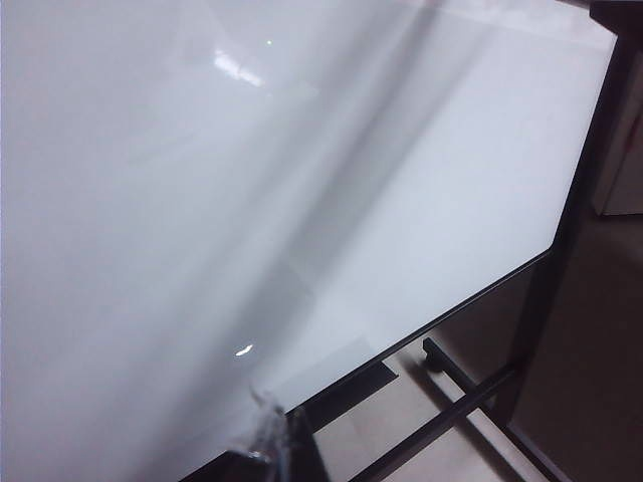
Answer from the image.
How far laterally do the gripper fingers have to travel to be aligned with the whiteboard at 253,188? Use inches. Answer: Left 1.9 in
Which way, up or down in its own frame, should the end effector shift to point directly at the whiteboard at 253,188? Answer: Down
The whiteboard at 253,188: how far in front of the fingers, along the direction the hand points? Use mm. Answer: 245 mm
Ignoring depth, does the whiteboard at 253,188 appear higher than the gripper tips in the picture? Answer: Yes
